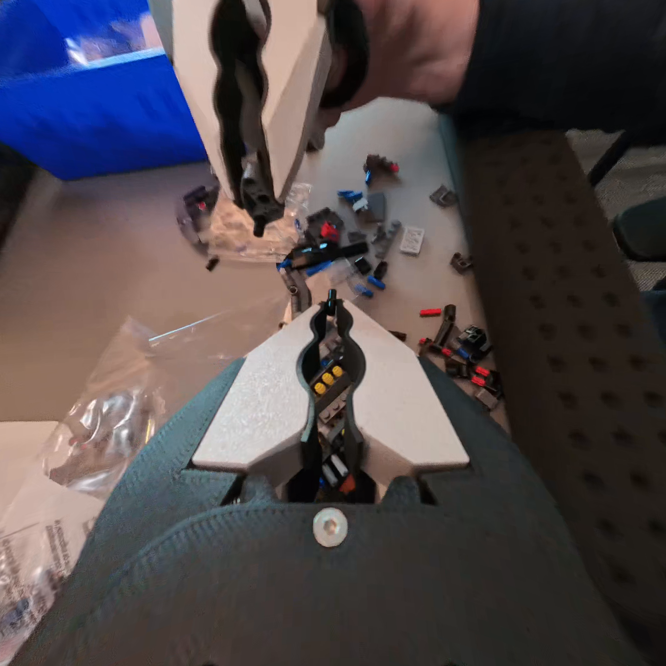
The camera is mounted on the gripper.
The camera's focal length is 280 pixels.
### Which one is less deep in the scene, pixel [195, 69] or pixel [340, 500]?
pixel [195, 69]

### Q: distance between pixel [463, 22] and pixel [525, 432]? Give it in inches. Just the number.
10.6

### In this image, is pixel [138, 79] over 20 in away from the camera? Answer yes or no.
no

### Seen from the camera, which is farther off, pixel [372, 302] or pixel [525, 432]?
pixel [372, 302]

